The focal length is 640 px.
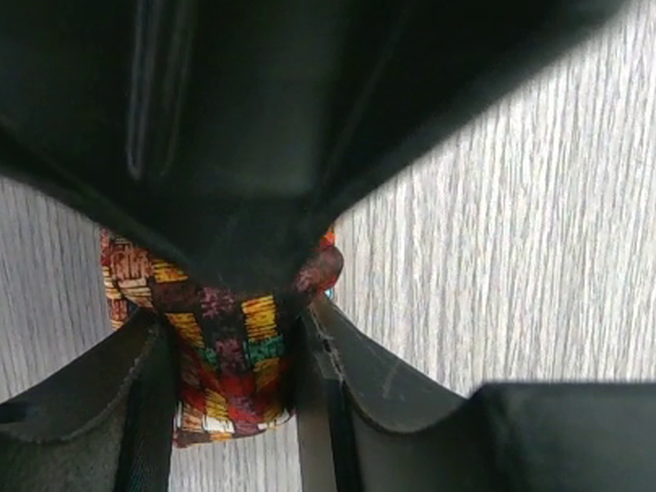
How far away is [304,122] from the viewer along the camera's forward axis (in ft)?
0.209

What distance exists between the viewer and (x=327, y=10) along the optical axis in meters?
0.053

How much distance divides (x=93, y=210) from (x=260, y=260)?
2.2 cm

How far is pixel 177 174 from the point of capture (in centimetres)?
6.8

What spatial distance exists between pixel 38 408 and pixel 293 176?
0.135ft

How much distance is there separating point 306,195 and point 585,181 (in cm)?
11.7

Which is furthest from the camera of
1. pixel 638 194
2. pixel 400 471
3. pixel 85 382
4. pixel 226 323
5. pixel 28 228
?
pixel 638 194

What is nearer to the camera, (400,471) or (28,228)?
(400,471)

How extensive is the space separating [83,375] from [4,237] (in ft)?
0.257

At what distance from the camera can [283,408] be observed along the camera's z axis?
0.417 feet

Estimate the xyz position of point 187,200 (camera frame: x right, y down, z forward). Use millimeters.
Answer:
(-16, -5, 71)

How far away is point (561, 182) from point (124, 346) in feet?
0.384

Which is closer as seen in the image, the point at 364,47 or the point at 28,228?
the point at 364,47

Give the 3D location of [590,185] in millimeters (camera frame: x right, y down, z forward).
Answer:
(66, -15, 168)

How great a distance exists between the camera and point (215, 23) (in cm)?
5.3

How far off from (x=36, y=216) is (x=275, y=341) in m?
0.072

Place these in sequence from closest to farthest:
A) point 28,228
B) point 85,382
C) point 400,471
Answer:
point 400,471
point 85,382
point 28,228

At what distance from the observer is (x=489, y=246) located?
169mm

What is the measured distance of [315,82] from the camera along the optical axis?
2.32 inches

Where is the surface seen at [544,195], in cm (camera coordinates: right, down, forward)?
(5.4, -1.3, 16.6)

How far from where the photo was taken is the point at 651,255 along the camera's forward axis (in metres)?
0.177

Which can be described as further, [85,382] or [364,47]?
[85,382]

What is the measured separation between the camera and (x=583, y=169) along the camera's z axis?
16.6cm
